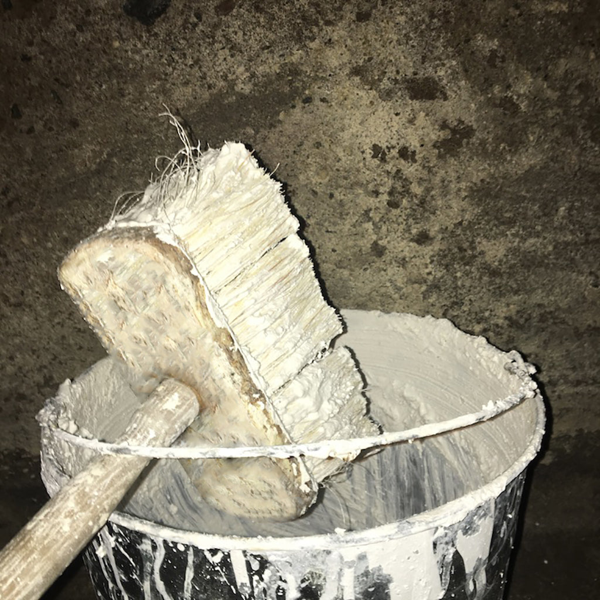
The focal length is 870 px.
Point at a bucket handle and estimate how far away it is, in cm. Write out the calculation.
Position in the image: (329, 445)
Opposite edges: (59, 437), (534, 394)
Apparent size = sqrt((534 - 59)^2 + (437 - 394)^2) = 477 px
Real size: about 23.8 cm
Depth = focal length * real size / apparent size = 870 * 23.8 / 477 = 43.4 cm
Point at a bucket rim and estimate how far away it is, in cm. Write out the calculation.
Position in the image: (364, 534)
Opposite edges: (111, 522), (534, 456)
Apparent size = sqrt((534 - 111)^2 + (522 - 456)^2) = 428 px
Real size: about 21.5 cm
Depth = focal length * real size / apparent size = 870 * 21.5 / 428 = 43.7 cm
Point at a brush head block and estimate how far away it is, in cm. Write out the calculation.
Position in the image: (224, 326)
Opposite edges: (154, 182), (310, 503)
Apparent size = sqrt((310 - 154)^2 + (503 - 182)^2) = 357 px
Real size: about 20.2 cm
Depth = focal length * real size / apparent size = 870 * 20.2 / 357 = 49.2 cm
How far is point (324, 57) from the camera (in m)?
0.64
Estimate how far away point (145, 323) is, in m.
0.49
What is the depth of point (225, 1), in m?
0.63
